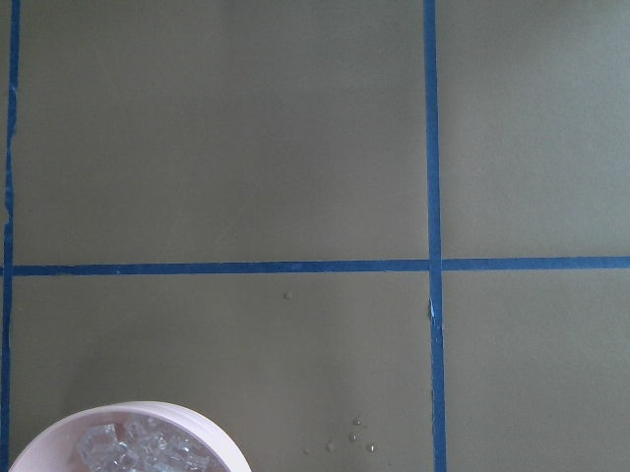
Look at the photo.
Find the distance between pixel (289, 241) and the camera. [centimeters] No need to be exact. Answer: Approximately 41 centimetres.
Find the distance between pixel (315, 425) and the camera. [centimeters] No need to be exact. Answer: Approximately 40 centimetres.
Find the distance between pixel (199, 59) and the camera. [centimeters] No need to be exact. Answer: Approximately 43 centimetres.
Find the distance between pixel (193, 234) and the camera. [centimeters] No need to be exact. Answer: Approximately 42 centimetres.
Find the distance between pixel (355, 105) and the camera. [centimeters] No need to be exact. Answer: Approximately 41 centimetres.
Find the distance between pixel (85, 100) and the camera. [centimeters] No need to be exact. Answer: Approximately 44 centimetres.
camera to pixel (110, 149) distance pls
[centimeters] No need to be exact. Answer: It's 43 centimetres away.
